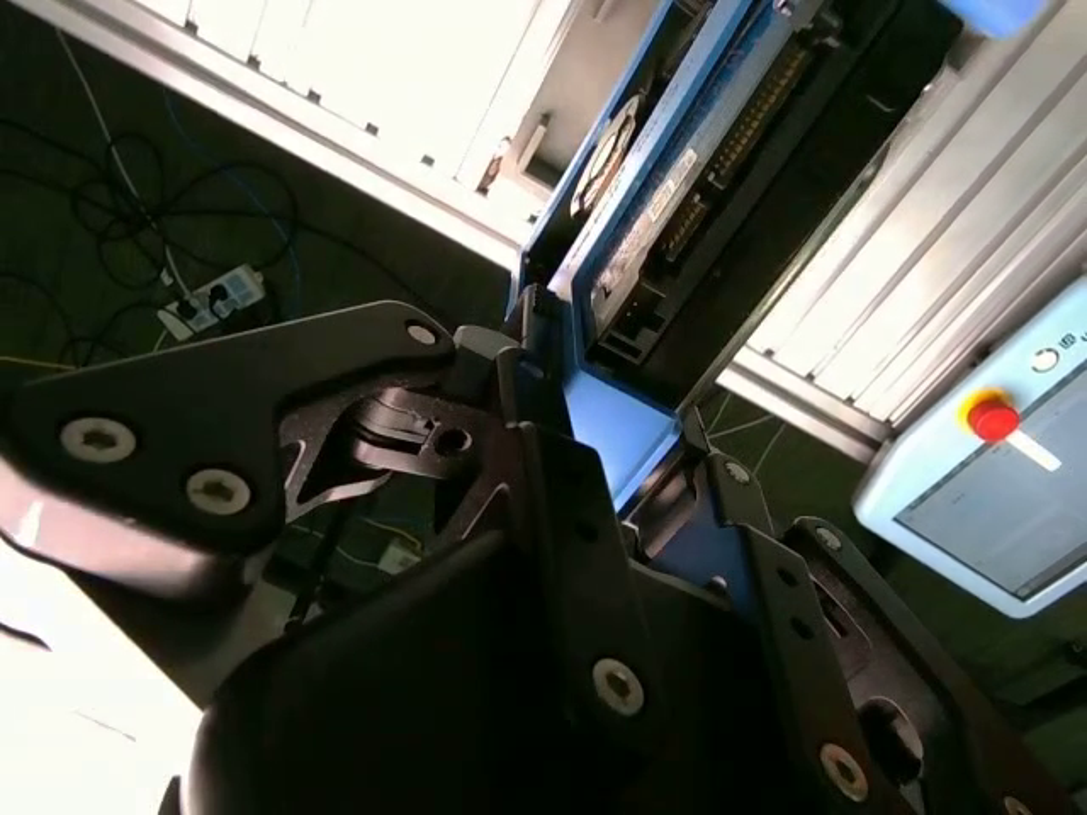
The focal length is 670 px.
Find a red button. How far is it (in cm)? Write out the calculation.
Pixel: (994, 420)
Endpoints: (978, 404), (1009, 436)
Size in pixels = sqrt((1009 - 978)^2 + (436 - 404)^2) = 45 px
Real size: about 3.0 cm
Distance = focal length * real size / size in pixels = 670 * 3.0 / 45 = 44.7 cm
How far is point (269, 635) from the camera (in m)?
0.069
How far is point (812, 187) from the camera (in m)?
0.115
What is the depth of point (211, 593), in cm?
6.6
